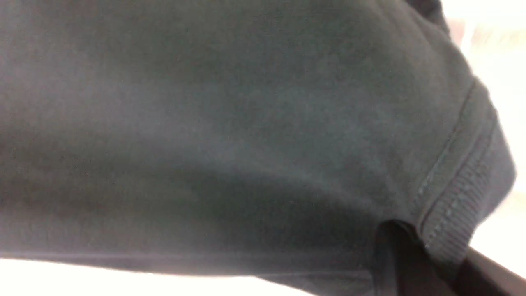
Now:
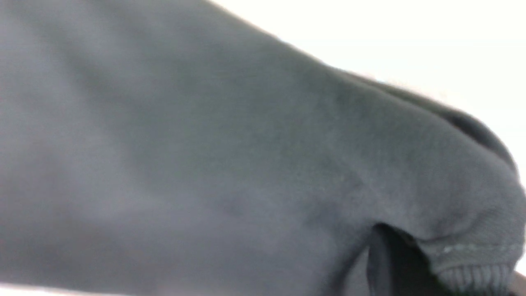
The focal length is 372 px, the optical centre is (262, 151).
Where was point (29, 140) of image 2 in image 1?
out of view
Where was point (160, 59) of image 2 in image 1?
out of view
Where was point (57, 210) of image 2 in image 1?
out of view
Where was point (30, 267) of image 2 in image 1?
out of view
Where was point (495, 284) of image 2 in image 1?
on the gripper
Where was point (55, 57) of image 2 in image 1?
out of view
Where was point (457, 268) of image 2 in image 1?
on the gripper
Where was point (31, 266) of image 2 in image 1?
out of view
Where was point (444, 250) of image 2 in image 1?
on the gripper
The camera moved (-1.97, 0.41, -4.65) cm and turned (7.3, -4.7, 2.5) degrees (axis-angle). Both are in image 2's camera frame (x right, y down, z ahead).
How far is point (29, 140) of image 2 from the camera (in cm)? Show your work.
In image 1: out of view, so can't triangulate
Depth by eye ≈ 19.1 cm
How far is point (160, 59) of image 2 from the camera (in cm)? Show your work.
In image 1: out of view, so can't triangulate
Depth by eye ≈ 17.8 cm
